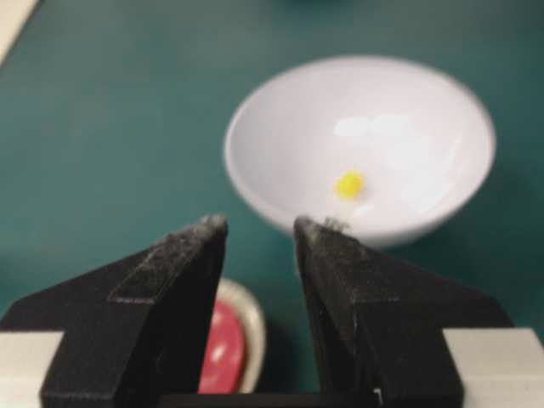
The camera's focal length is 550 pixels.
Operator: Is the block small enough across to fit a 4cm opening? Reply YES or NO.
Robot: YES
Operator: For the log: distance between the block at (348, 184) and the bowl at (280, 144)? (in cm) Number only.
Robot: 5.5
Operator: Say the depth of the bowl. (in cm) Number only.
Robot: 37.3
